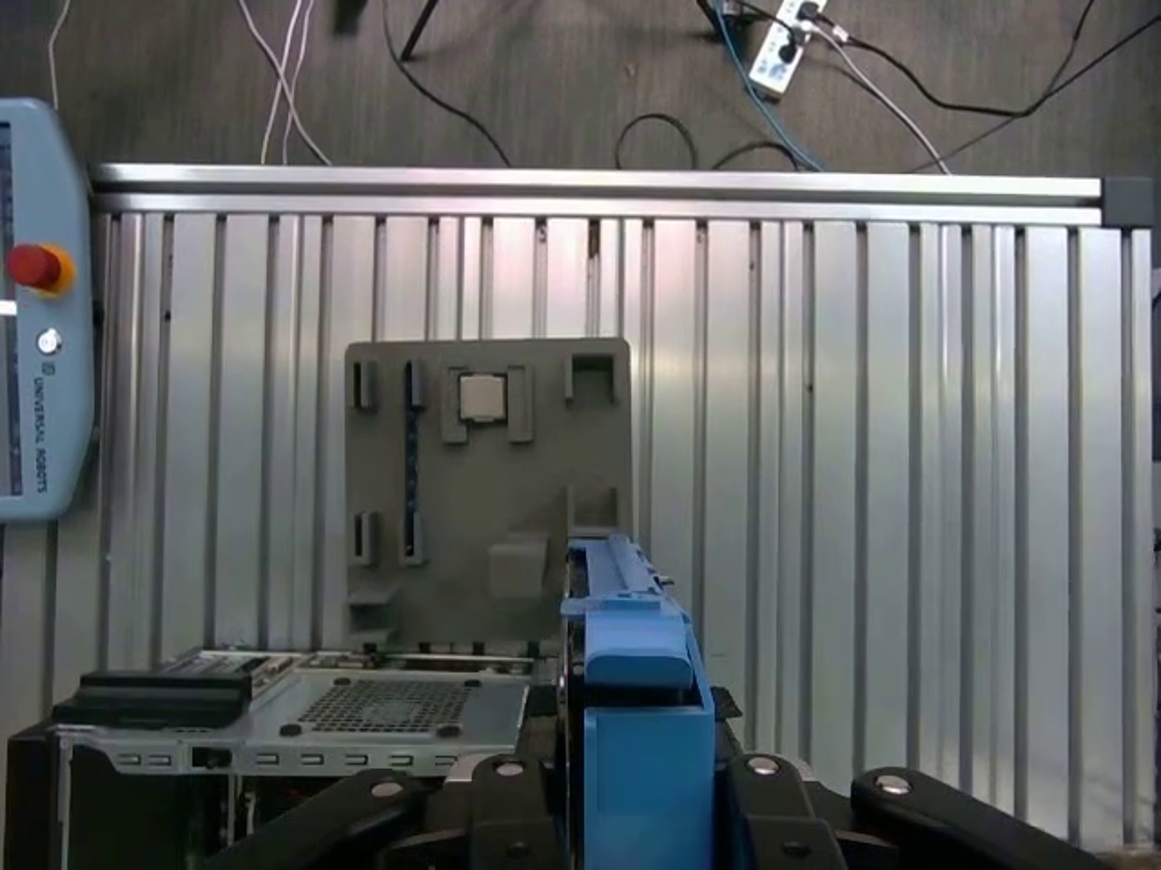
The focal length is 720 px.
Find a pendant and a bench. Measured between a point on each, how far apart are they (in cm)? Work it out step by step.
Pendant: pixel (37, 309), depth ≈ 49.5 cm
Bench: pixel (871, 454), depth ≈ 53.2 cm
Difference in the image plane ≈ 60.3 cm
Depth difference = 53.2 - 49.5 = 3.7 cm
Straight-line distance = sqrt(difference in the image plane^2 + depth difference^2) = sqrt(60.3^2 + 3.7^2) = 60.4 cm
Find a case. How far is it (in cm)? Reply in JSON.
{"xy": [273, 698], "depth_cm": 41.2}
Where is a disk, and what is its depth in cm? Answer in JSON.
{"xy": [635, 707], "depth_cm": 12.1}
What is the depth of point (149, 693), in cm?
38.2
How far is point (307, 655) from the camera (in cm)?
50.4
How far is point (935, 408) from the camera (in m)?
0.532
